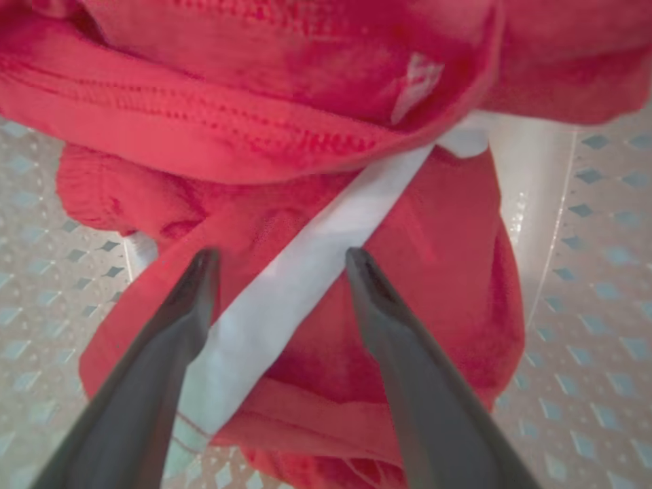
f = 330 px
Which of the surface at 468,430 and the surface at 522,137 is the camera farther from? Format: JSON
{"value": "surface at 522,137"}
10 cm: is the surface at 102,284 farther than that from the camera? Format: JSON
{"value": true}
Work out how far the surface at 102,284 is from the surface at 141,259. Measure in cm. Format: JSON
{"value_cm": 2.2}
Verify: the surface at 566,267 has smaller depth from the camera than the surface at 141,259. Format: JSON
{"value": true}
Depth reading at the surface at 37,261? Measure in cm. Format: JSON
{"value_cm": 12.2}
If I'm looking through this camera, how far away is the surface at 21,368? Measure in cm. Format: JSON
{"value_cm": 11.1}
